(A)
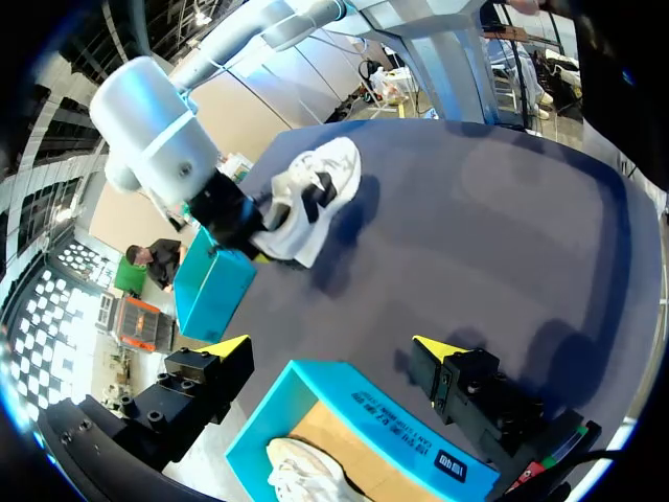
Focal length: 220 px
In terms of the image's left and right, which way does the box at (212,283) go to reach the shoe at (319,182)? Right
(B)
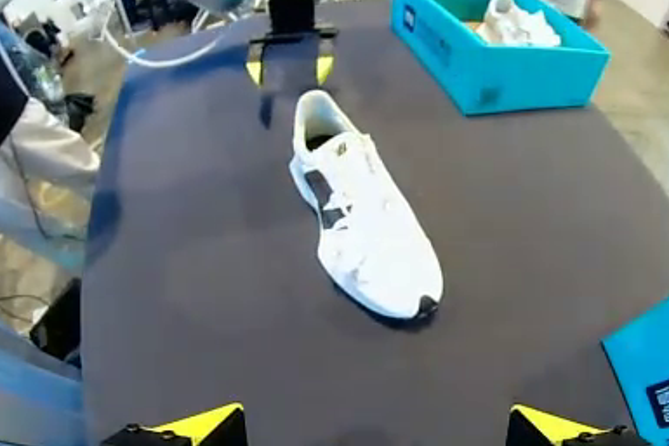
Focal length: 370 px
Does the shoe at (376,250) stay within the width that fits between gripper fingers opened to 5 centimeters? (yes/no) No
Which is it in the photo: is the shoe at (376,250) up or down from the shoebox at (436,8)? Down
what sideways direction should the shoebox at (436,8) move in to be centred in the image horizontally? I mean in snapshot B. Left
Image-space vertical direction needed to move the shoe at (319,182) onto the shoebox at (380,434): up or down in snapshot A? Down
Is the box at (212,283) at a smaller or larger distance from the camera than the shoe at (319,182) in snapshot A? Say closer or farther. Farther
